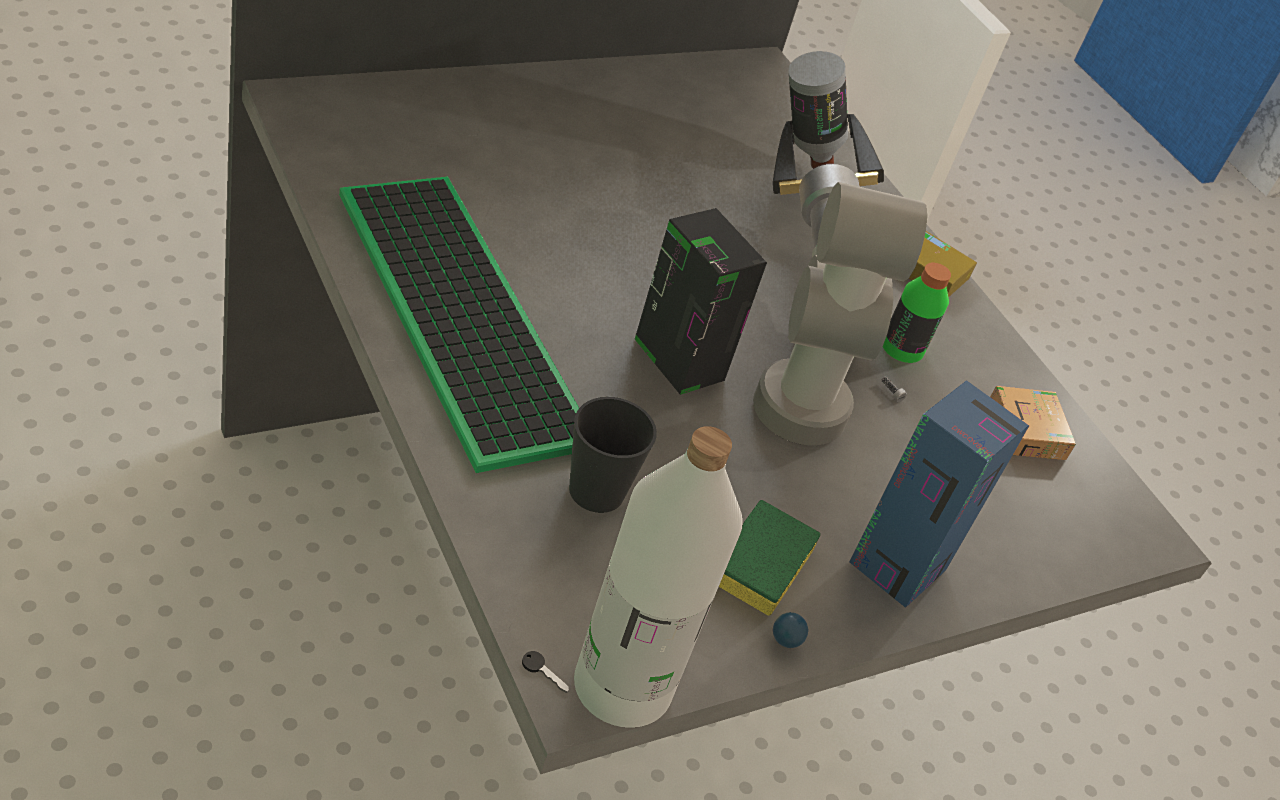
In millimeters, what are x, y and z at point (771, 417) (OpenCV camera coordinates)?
(137, 18, 1525)

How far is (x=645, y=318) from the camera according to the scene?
1564 mm

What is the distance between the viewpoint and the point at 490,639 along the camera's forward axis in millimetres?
1284

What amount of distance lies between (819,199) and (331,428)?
3.052 feet

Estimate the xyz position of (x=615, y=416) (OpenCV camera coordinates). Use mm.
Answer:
(-23, 16, 1401)

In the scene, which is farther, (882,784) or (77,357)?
(77,357)

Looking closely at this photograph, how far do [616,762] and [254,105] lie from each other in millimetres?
962

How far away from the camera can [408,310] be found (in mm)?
1529

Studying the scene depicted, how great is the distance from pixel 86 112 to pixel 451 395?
61.64 inches

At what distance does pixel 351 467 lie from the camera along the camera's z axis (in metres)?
2.22

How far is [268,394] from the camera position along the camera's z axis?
2177 mm

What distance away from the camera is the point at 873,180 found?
174.3 cm

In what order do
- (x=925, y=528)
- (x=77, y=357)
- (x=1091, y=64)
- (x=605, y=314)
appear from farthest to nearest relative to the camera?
(x=1091, y=64)
(x=77, y=357)
(x=605, y=314)
(x=925, y=528)

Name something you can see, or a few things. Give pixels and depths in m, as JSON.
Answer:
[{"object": "box", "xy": [937, 491], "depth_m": 1.314}, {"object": "bolt", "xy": [894, 390], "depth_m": 1.613}]

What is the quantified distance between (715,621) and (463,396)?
33.9 cm

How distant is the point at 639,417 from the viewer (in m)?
1.39

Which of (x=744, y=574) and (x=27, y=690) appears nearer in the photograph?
(x=744, y=574)

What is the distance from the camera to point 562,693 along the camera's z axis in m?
1.25
